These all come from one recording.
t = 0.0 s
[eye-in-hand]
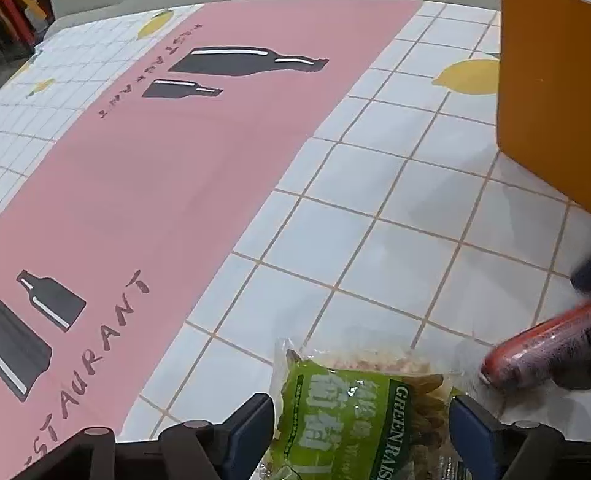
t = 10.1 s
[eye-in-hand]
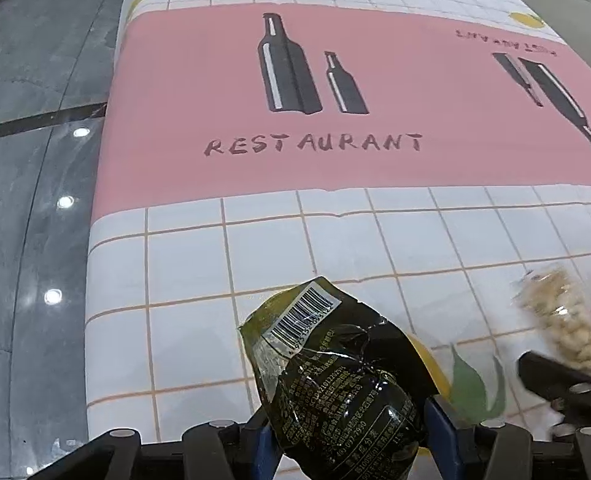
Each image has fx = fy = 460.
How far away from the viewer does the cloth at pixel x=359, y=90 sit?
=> about 377 millimeters
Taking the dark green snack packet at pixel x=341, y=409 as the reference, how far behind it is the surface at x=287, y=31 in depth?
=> about 300 millimeters
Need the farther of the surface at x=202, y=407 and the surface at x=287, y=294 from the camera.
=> the surface at x=202, y=407
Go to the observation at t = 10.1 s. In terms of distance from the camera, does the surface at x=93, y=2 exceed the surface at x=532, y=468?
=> yes
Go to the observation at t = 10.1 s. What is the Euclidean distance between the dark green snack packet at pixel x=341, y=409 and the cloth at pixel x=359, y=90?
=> about 309 millimeters
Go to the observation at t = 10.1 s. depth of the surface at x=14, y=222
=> about 754 millimeters
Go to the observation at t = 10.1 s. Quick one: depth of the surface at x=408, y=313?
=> about 252 millimeters
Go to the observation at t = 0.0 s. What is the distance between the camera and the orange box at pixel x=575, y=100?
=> about 176 millimeters
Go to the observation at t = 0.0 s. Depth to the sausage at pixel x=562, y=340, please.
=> about 152 millimeters
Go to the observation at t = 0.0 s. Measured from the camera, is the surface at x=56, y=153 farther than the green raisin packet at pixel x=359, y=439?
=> yes
